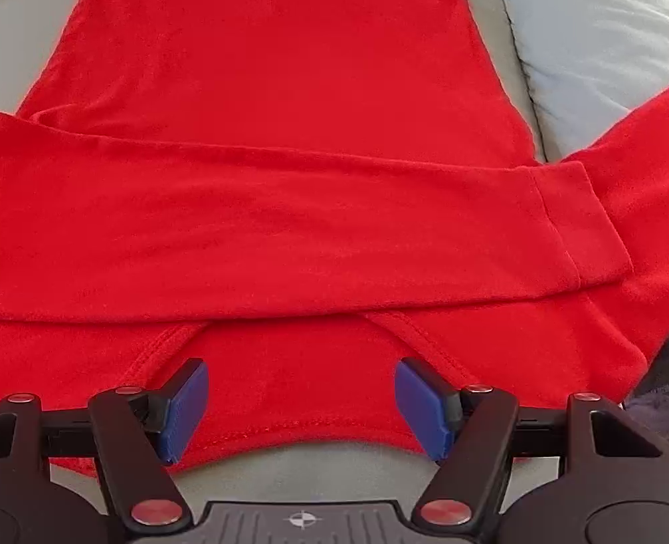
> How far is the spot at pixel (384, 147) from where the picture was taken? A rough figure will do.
Looks like 12 inches.
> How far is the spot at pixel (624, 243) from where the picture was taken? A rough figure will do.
Looks like 11 inches.
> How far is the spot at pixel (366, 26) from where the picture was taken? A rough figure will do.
Looks like 15 inches.
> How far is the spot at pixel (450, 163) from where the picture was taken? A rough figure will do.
Looks like 12 inches.
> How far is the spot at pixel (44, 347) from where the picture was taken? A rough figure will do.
Looks like 7 inches.
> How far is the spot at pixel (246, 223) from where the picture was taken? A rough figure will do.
Looks like 9 inches.
